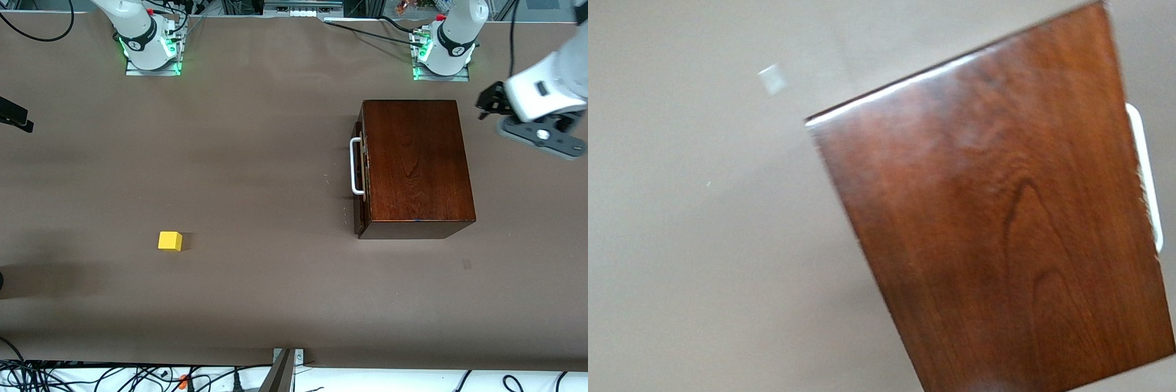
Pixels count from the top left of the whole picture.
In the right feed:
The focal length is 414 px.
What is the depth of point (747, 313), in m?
0.623
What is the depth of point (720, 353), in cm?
64.3
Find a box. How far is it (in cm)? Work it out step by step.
Position in the image: (1008, 243)
Edges: (875, 280), (1138, 176)
Size in pixels = sqrt((1138 - 875)**2 + (280 - 176)**2) = 283 px
Actual size ~ 25.2 cm
Depth = focal length * actual size / size in pixels = 414 * 25.2 / 283 = 36.9 cm
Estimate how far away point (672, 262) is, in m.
0.595
